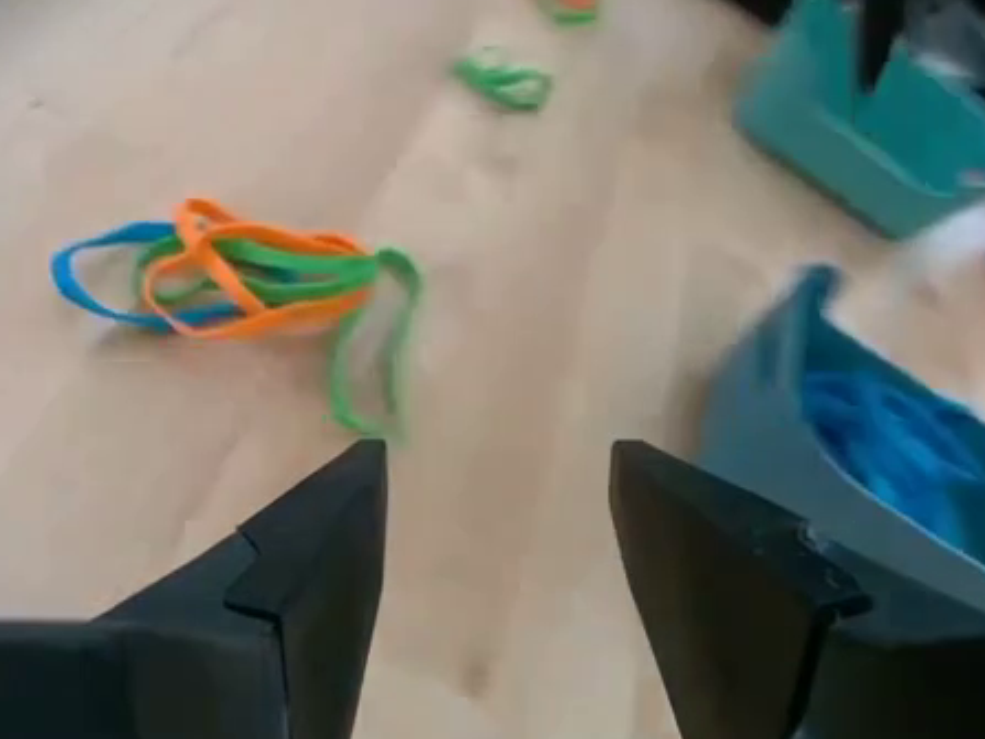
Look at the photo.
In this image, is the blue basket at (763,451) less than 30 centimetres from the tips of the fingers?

yes

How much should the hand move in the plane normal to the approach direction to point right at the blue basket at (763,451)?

9.6 centimetres right / 5.3 centimetres down

